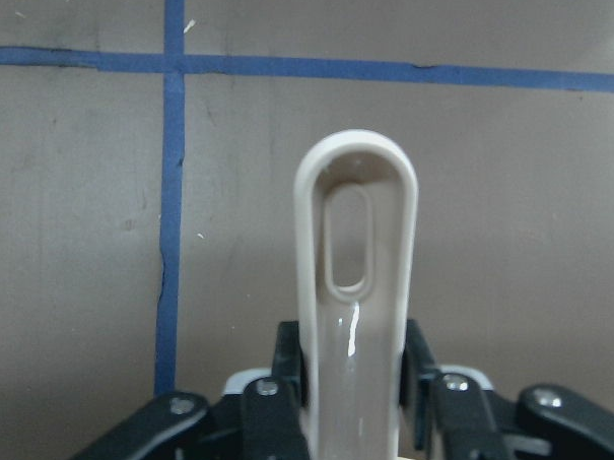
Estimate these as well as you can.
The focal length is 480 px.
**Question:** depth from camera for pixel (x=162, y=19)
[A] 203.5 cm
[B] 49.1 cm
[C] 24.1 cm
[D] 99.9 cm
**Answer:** [C]

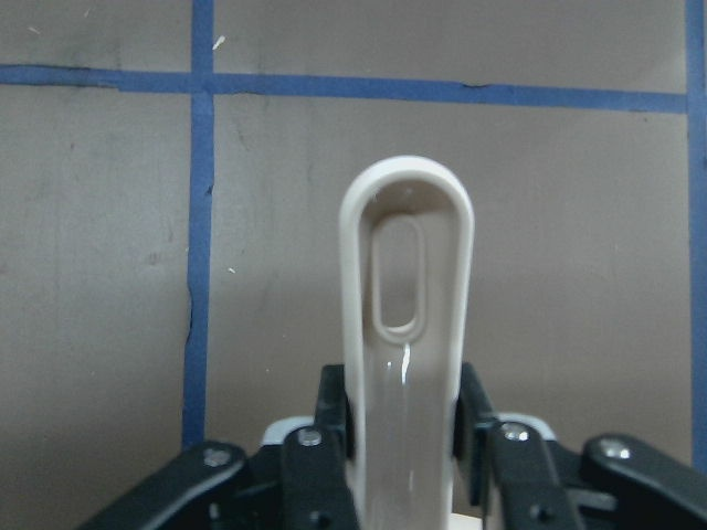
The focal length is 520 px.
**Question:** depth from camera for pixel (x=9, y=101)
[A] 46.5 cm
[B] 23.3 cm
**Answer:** [B]

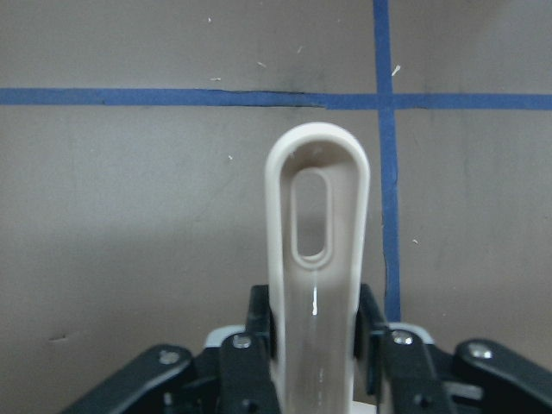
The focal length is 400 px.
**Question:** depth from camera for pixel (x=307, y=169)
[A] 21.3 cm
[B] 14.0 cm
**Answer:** [B]

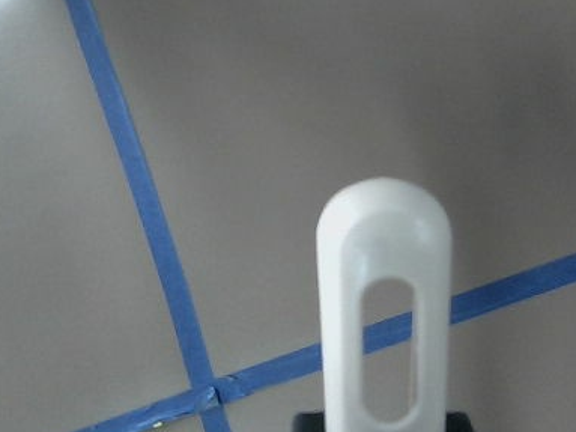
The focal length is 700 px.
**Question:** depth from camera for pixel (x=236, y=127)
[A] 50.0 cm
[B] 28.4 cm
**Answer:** [B]

